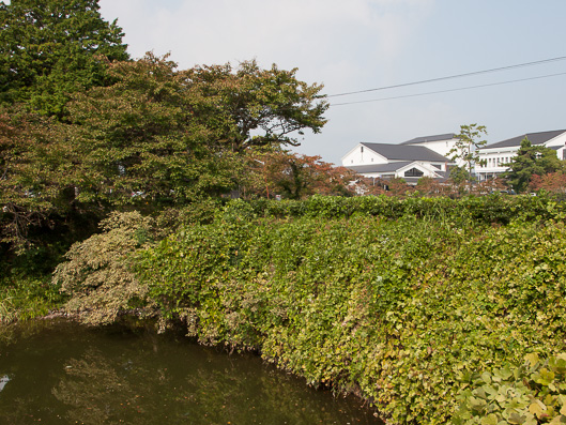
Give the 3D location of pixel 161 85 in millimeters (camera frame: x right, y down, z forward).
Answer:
(-2852, -3001, 12146)

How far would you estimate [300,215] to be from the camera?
11271 mm

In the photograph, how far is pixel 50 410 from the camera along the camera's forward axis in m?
6.70

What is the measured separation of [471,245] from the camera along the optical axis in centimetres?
512

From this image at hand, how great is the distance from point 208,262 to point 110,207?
19.3ft

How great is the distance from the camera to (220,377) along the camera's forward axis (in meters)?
7.62

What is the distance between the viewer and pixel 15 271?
13011 millimetres

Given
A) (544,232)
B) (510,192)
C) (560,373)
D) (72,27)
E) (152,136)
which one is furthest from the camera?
(510,192)

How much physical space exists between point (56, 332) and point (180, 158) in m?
4.38

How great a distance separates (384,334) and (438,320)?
2.43 ft

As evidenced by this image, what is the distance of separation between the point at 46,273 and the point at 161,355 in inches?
233

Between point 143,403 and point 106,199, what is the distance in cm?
724

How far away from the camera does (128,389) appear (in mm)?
7290

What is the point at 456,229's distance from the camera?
5817 mm

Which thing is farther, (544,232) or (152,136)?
(152,136)

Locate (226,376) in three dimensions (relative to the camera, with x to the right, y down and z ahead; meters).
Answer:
(-0.84, 2.48, 7.66)

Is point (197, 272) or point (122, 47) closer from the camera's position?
point (197, 272)

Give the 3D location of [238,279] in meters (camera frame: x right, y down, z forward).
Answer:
(-0.68, 1.05, 7.85)

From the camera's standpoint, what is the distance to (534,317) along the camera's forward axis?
4.25 metres

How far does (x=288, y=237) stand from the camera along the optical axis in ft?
24.1

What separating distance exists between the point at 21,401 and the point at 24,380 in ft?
3.07

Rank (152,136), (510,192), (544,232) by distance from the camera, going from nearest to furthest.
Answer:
(544,232) < (152,136) < (510,192)
